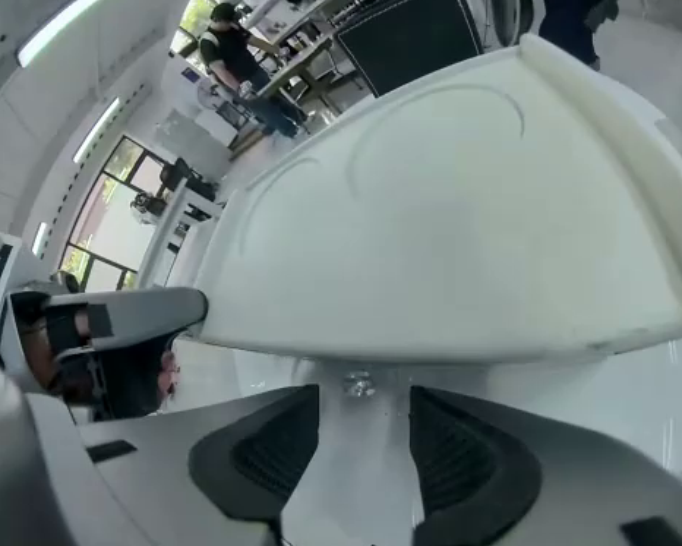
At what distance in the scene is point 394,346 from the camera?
0.197 ft

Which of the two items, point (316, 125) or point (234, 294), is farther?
point (316, 125)

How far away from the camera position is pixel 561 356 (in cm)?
3.4

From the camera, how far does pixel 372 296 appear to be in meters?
0.07

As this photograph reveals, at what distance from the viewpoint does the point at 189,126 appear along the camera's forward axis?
368.4 centimetres

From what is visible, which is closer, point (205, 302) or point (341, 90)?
point (205, 302)

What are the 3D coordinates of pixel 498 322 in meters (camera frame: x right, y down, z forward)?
(0.038, 0.012, 0.046)

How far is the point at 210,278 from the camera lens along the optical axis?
159 mm

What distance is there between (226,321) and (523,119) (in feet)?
0.58

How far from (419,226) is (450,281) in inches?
0.89

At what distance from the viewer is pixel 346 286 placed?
8.0cm

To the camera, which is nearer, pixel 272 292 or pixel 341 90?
pixel 272 292

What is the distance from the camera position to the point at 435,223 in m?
0.07

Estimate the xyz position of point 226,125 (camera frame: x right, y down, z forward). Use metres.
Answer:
(-2.555, -3.198, 4.108)

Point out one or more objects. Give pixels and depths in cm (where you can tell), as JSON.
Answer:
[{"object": "small metal knob", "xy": [359, 385]}, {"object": "overhanging lid", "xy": [479, 215], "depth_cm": 5.8}]

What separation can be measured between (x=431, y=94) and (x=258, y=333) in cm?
15.0

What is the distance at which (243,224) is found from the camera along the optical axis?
0.17 metres

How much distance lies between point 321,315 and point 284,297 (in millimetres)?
25
